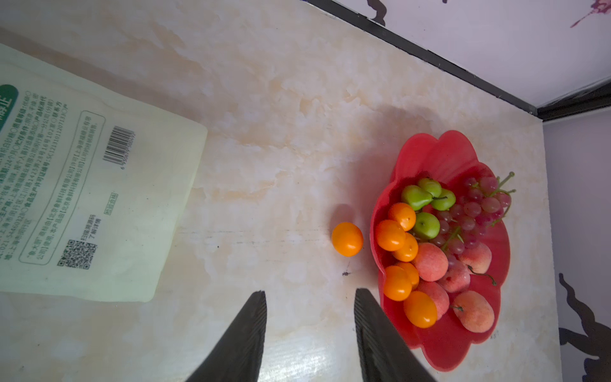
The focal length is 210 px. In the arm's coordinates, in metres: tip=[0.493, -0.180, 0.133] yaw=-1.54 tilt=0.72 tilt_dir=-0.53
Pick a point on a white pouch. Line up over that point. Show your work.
White pouch: at (99, 185)
Where the gripper would land: (252, 256)
Offset right in the picture ≈ -0.108 m
Offset up in the picture ≈ 0.056 m
Picture right, in the arm's axes = (cos(yaw), sin(yaw)) = (cos(-1.54), sin(-1.54)) = (0.031, -1.000)
Picture up, in the arm's axes = (-sin(yaw), cos(yaw)) = (1.000, 0.031)
Move = offset right * picture right + offset up * picture up = -0.108 * (0.031, -1.000) + 0.056 * (1.000, 0.031) = (0.053, 0.110) m
Target = tip + move = (0.493, -0.180) + (0.053, 0.110) = (0.546, -0.070) m
Distance to move = sqrt(0.053^2 + 0.110^2) = 0.122 m
Lined up before moving (within 0.02 m)? 0.122 >= 0.02, so no
